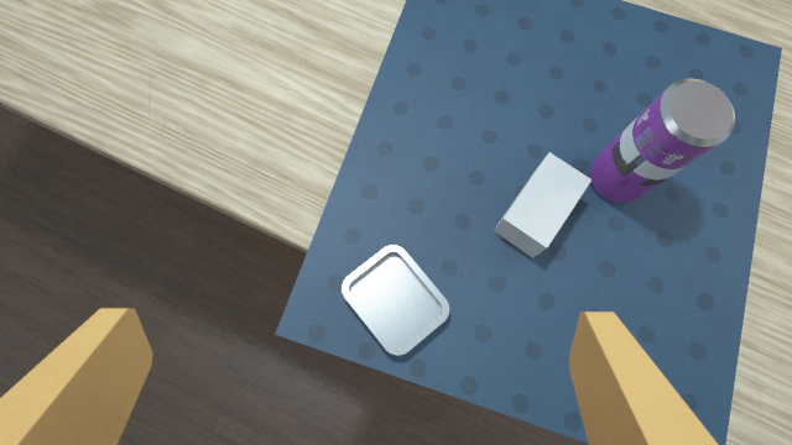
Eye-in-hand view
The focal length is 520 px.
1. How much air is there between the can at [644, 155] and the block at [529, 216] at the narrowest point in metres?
~0.02 m
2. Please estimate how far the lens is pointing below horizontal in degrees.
~74°
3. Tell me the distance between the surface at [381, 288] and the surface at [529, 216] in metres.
~0.14 m
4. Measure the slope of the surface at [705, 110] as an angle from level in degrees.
~0°
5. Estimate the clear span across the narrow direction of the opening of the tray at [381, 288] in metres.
~0.05 m
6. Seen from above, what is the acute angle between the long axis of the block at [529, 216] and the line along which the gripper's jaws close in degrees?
~55°
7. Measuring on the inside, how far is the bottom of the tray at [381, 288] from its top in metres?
~0.01 m
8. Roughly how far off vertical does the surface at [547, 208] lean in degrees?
~90°
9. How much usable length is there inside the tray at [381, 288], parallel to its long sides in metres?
~0.07 m
